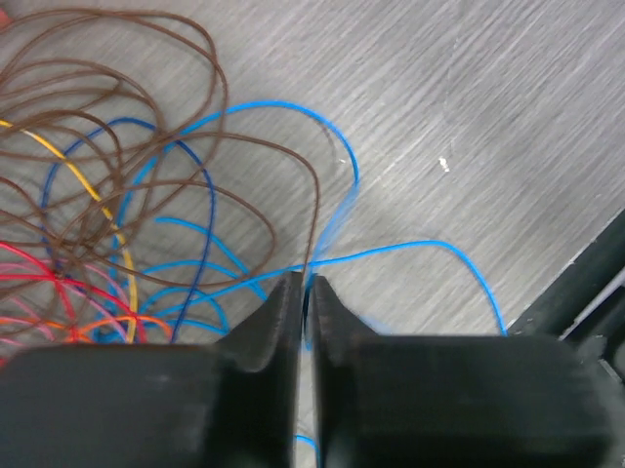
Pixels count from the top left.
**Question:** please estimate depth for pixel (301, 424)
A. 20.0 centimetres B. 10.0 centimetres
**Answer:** A. 20.0 centimetres

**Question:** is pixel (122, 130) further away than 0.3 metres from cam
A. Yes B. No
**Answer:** B. No

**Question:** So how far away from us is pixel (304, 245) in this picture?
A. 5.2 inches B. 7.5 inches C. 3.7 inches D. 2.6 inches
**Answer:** B. 7.5 inches

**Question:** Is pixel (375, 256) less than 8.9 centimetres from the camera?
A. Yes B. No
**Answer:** B. No

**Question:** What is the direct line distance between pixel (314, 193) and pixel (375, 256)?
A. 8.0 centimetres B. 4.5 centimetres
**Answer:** B. 4.5 centimetres

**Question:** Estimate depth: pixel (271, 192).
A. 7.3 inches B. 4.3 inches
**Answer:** A. 7.3 inches

